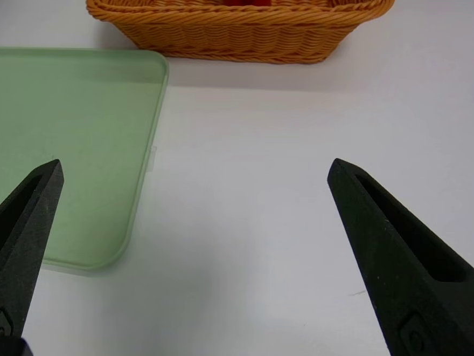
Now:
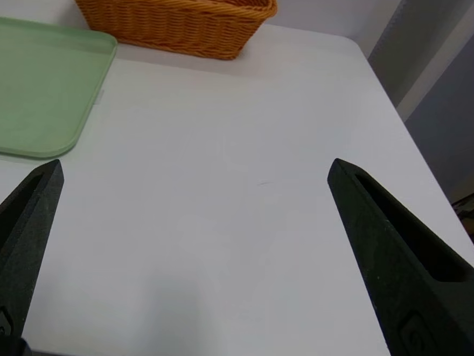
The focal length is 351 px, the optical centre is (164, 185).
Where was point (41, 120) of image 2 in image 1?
[90, 206]
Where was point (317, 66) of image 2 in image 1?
[453, 49]
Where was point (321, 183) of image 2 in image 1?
hidden
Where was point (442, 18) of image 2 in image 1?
out of view
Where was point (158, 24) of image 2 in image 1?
[217, 38]
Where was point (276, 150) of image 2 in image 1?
hidden
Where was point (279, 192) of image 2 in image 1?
hidden
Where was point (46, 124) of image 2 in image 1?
[95, 211]
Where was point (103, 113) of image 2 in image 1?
[158, 184]
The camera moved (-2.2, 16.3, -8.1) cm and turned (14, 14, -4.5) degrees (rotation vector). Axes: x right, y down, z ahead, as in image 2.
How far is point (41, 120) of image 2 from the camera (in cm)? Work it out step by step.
Same point in image 1: (90, 206)
Lens distortion: small
Without the rotation = (90, 206) rotated by (-14, -14, 4.5) degrees = (-18, 291)
Shift in y = 291 - 120 = 171 px
Pixels from centre = 291 - 185 = 106 px
Depth = (focal length * move down - pixels from centre * move ahead) / shift = (351 * 16.3 - 106 * (-8.1)) / 171 = (5721.3 - (-858.6)) / 171 = 6579.9 / 171 = 38.5 cm
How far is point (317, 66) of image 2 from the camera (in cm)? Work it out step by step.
Same point in image 1: (453, 49)
Lens distortion: small
Without the rotation = (453, 49) rotated by (-14, -14, 4.5) degrees = (326, 169)
Shift in y = 169 - 66 = 103 px
Pixels from centre = 169 - 185 = -16 px
Depth = (focal length * move down - pixels from centre * move ahead) / shift = (351 * 16.3 - (-16) * (-8.1)) / 103 = (5721.3 - 129.6) / 103 = 5591.7 / 103 = 54.3 cm
